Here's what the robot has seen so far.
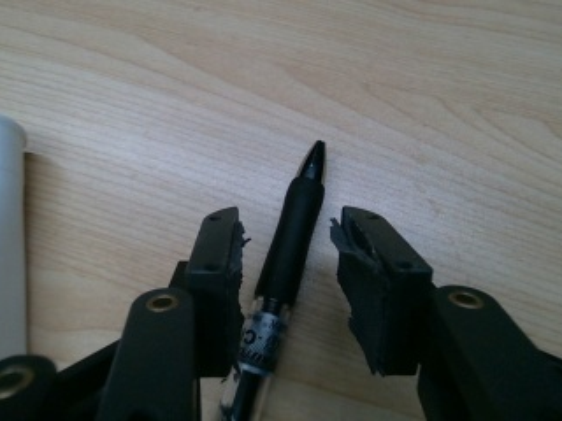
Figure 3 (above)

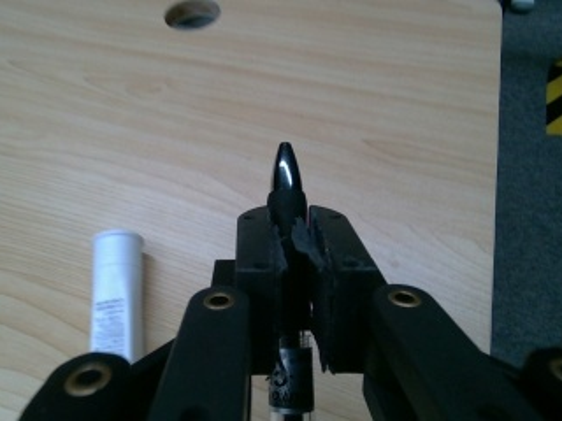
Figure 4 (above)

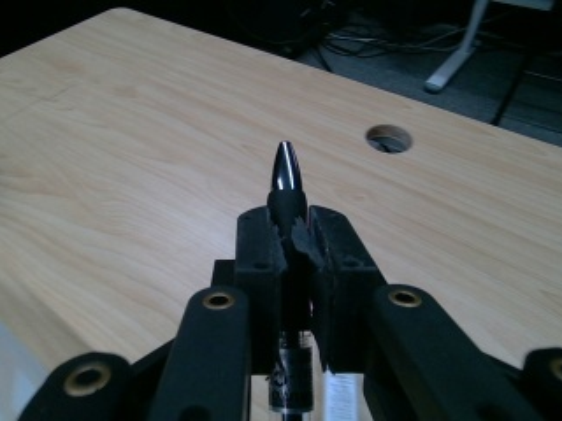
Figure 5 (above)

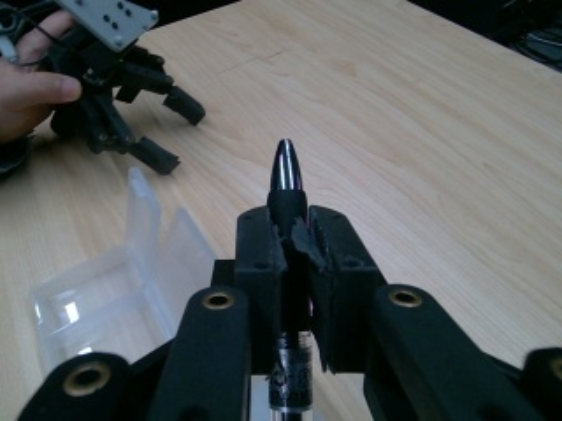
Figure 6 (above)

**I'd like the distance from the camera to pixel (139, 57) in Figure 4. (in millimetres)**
Close to 302 mm.

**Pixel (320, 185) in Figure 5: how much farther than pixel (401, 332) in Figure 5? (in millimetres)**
It's 311 mm farther away.

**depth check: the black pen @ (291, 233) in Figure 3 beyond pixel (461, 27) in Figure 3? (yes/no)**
no

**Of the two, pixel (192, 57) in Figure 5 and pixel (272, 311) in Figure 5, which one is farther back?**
The more distant is pixel (192, 57) in Figure 5.

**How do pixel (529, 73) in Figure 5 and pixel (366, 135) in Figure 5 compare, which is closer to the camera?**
That's pixel (366, 135) in Figure 5.

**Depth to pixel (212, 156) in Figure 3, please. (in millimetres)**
I'd say 133 mm.

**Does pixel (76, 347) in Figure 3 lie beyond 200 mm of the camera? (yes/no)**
no

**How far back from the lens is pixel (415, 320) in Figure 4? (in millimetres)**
65 mm, roughly.

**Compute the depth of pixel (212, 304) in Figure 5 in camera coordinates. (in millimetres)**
69 mm, roughly.

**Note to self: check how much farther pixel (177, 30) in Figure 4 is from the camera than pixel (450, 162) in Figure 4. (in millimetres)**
77 mm behind.

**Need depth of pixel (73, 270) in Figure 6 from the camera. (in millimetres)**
About 270 mm from the camera.

